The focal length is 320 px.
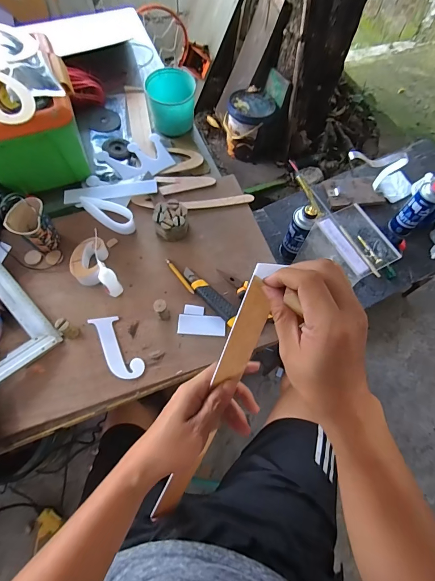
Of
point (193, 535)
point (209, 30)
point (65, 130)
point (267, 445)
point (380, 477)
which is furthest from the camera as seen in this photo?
point (209, 30)

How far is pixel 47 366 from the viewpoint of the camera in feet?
1.916

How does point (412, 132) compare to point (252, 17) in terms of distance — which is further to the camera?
point (412, 132)

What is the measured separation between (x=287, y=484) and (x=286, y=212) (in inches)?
28.42

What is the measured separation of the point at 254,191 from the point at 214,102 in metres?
0.681

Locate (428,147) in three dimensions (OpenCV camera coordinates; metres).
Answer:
(0.729, -0.493, 1.107)

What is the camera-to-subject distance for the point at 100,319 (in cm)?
62.2

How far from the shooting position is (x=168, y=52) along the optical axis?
1.619 metres

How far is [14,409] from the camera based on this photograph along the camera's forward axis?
0.551 metres

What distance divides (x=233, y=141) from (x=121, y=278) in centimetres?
117.5

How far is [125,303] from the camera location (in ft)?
2.113

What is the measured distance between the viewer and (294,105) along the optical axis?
1.482 metres

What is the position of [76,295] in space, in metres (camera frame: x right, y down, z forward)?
(-0.282, 0.010, 0.643)

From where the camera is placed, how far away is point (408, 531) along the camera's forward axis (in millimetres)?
276

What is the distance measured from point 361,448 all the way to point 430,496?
1.246 meters

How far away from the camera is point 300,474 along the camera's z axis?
0.536 metres

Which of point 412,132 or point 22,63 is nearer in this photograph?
point 22,63

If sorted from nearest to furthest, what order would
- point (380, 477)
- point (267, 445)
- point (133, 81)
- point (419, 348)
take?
point (380, 477) < point (267, 445) < point (133, 81) < point (419, 348)

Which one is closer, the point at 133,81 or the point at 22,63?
the point at 22,63

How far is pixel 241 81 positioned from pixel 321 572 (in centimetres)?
181.9

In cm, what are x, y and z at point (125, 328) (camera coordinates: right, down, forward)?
(-17.8, 7.3, 62.0)

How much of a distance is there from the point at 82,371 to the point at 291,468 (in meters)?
0.406

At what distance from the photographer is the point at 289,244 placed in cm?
84.2
